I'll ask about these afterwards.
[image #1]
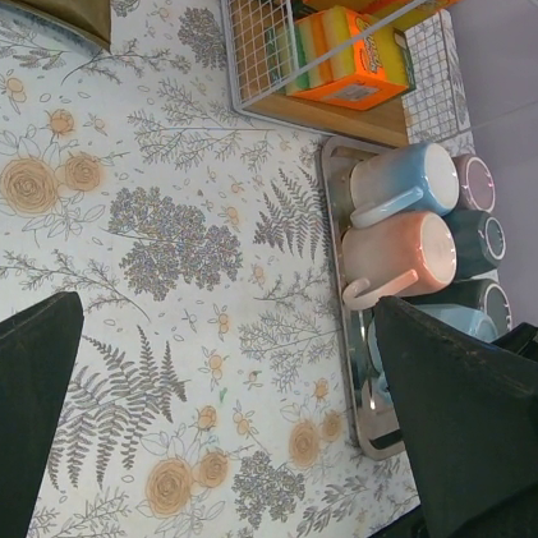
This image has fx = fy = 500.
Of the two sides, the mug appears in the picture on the right.
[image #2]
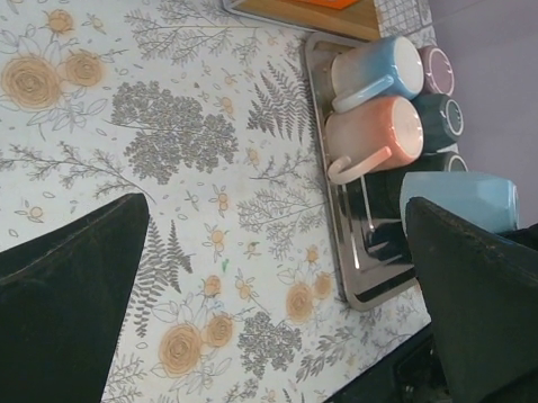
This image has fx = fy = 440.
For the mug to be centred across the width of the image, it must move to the left.
